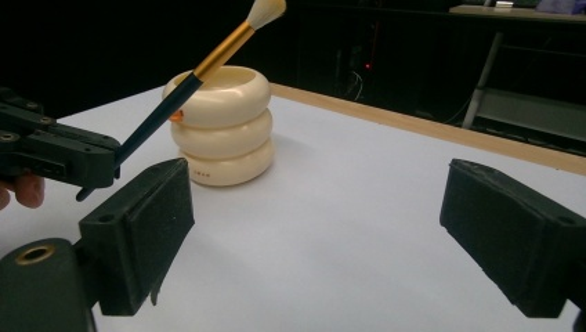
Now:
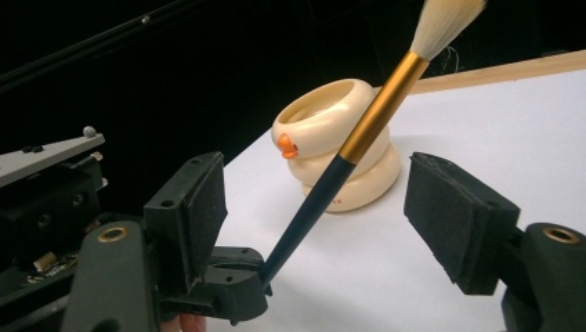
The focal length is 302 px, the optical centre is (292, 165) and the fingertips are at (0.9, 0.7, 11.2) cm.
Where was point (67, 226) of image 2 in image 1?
out of view
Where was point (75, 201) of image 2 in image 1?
out of view
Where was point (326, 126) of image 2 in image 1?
[218, 104]
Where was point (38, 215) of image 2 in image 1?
out of view
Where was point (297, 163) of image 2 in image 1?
[180, 129]
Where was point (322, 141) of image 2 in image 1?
[209, 116]
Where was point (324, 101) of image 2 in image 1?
[223, 80]
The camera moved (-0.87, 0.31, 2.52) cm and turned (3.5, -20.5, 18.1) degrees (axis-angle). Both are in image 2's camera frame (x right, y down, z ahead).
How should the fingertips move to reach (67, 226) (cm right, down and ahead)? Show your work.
Same point in image 1: out of view, so can't triangulate
Estimated depth ≈ 15.9 cm
Right of the camera ≈ -12.0 cm
Down from the camera ≈ 3.2 cm
Offset = (right, down, depth) - fingertips = (-12.0, 3.2, 15.9) - (0.9, 0.7, 11.2) = (-12.9, 2.5, 4.7) cm
Would the fingertips close on that exact spot? no
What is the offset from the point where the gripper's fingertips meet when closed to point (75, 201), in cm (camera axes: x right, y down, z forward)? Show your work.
Same point in image 1: out of view, so can't triangulate
Estimated depth ≈ 16.1 cm
Right of the camera = (x - centre x) · depth / focal length = (75 - 292) · 16.1 / 302 = -11.6 cm
Down from the camera = (y - centre y) · depth / focal length = (201 - 165) · 16.1 / 302 = 1.9 cm
Offset = (right, down, depth) - fingertips = (-11.6, 1.9, 16.1) - (0.9, 0.7, 11.2) = (-12.5, 1.2, 4.9) cm
Would the fingertips close on that exact spot? no
